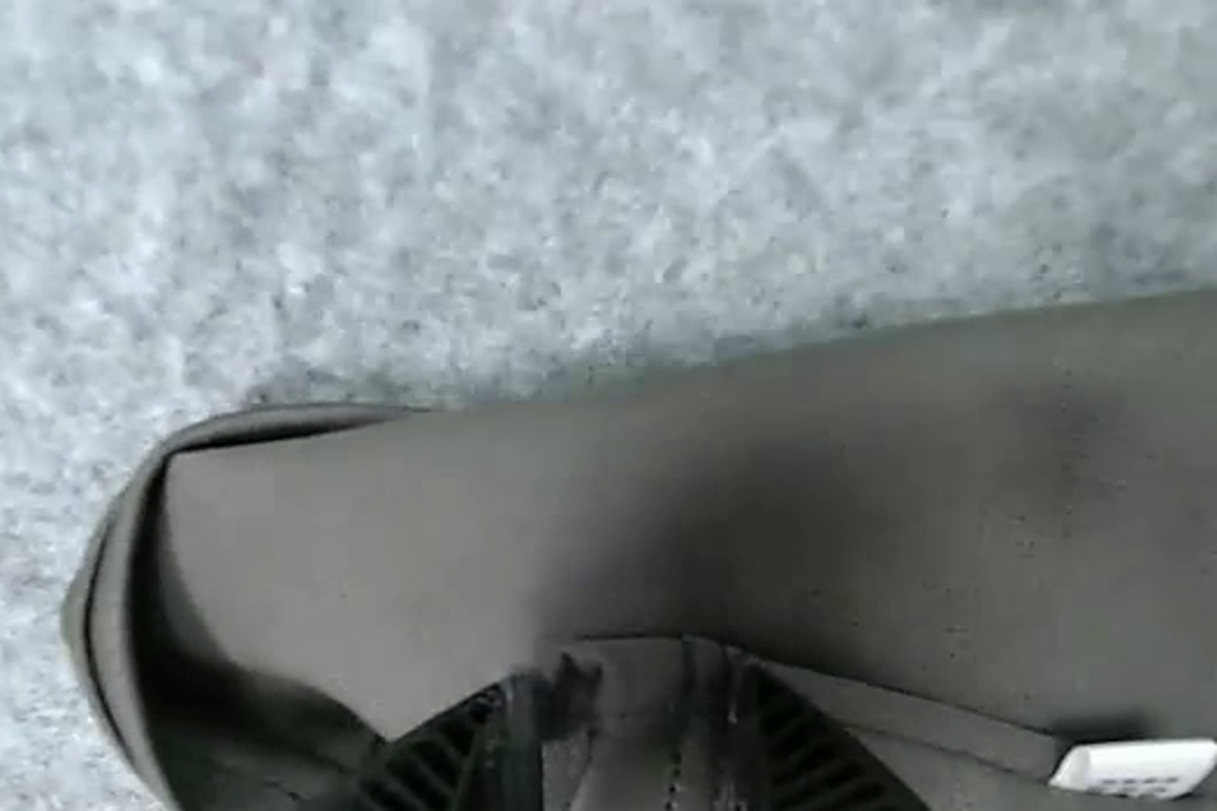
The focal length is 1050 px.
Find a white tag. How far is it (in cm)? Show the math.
Location: (1130, 768)
Endpoints: (1055, 770), (1213, 770)
Size in the image = 1213 - 1055 = 158 px
Real size ~ 2.0 cm
Distance from the camera = focal length * real size / size in the image = 1050 * 2.0 / 158 = 13.3 cm
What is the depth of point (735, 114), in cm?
11.4
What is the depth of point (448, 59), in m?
0.11
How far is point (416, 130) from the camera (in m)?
0.12
